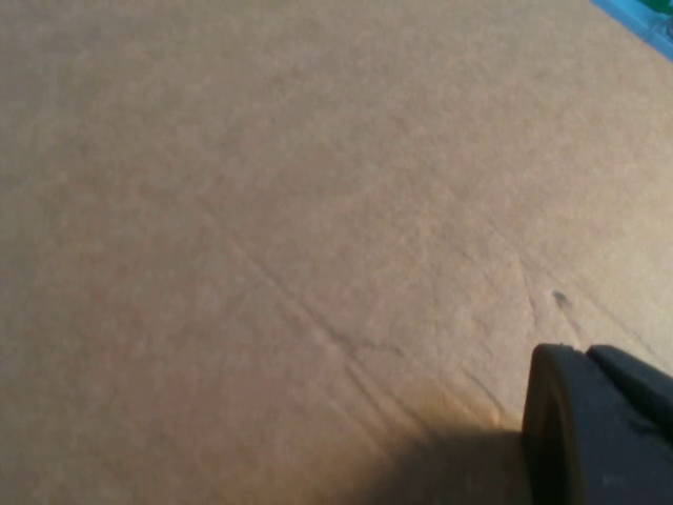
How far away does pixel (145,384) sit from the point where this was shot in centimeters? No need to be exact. approx. 10cm
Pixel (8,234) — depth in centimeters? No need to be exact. approx. 11cm
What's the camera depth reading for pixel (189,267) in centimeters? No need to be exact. approx. 12cm
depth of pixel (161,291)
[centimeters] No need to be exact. approx. 12cm
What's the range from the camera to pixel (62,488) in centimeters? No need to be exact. approx. 9cm
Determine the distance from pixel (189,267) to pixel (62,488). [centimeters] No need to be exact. approx. 4cm
